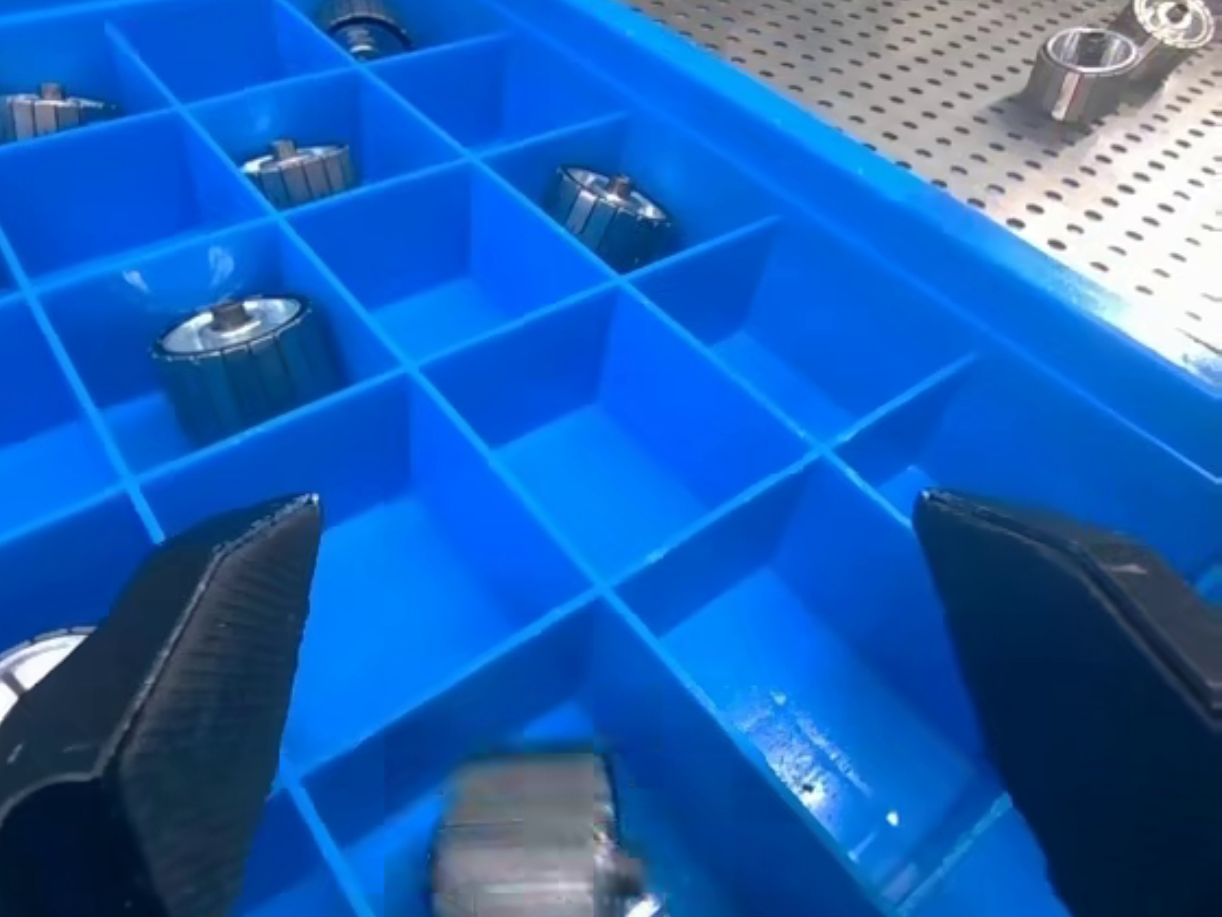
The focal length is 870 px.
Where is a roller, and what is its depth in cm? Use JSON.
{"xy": [526, 878], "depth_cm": 11.6}
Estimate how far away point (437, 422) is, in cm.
16.5
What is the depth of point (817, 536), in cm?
16.9
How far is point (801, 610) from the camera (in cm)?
17.4
